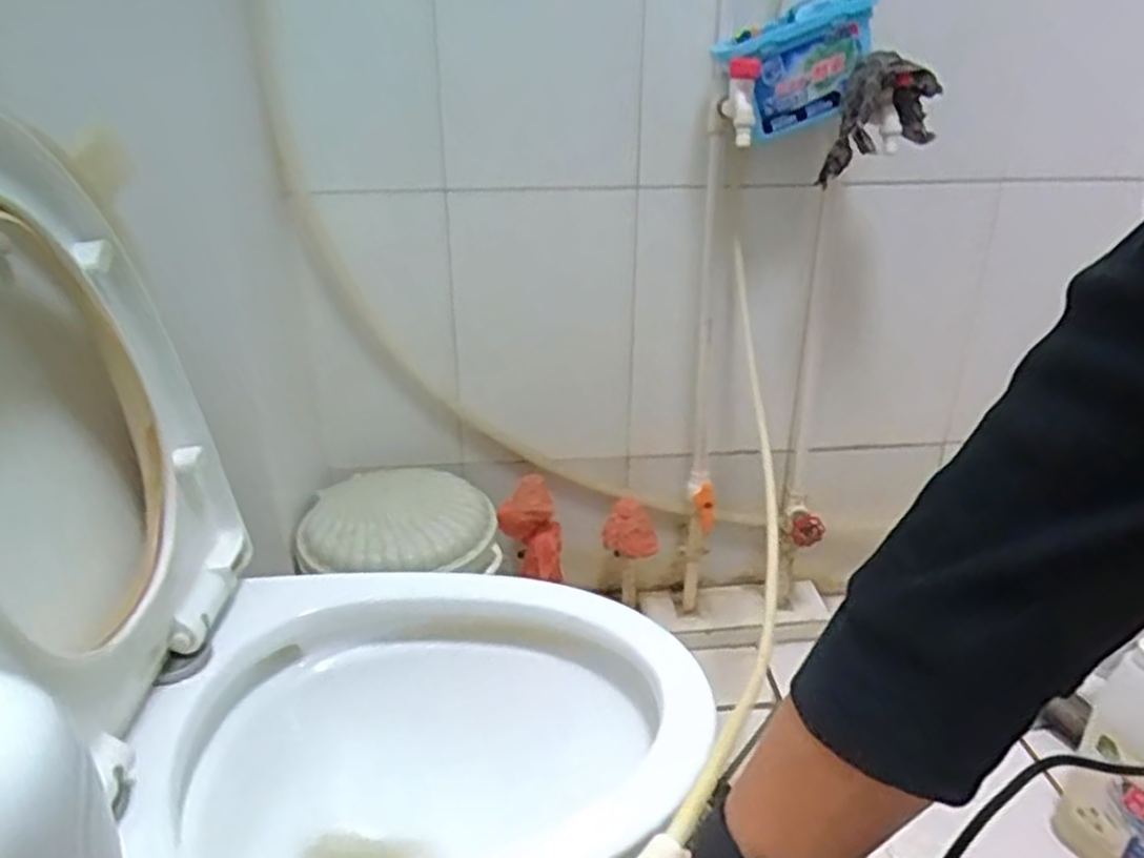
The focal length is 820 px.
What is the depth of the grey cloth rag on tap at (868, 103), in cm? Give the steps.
Edges: (866, 54), (824, 189)
True size ≈ 15.8 cm
Size in the image = √((866 - 824)² + (189 - 54)²) = 141 px
Distance from the camera = focal length · true size / size in the image = 820 · 15.8 / 141 = 91.9 cm
